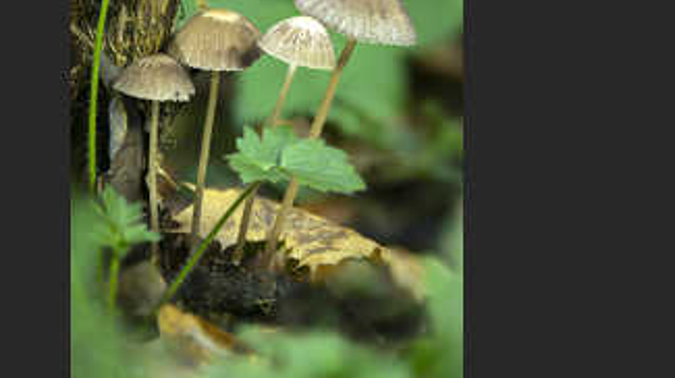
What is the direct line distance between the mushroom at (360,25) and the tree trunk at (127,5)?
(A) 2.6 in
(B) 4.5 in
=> A
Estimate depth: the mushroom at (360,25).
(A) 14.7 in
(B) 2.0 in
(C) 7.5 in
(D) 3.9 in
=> A
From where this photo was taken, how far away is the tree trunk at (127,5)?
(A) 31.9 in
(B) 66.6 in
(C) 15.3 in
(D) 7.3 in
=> C
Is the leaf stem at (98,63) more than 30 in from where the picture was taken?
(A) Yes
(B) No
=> B
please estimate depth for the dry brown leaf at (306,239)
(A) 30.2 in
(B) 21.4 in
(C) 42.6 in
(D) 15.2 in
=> D
